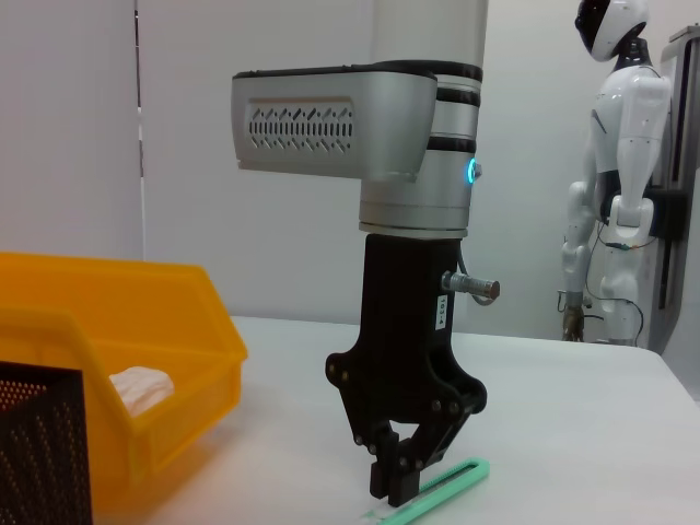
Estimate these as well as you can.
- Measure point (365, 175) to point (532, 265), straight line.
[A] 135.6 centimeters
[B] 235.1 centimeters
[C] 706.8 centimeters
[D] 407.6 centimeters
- B
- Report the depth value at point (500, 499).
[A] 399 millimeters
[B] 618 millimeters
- A
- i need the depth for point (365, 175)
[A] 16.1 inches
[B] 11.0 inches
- B
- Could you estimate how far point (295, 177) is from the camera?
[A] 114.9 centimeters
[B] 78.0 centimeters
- B
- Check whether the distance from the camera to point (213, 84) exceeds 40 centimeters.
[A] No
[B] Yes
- B
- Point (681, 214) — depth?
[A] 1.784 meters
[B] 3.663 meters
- A
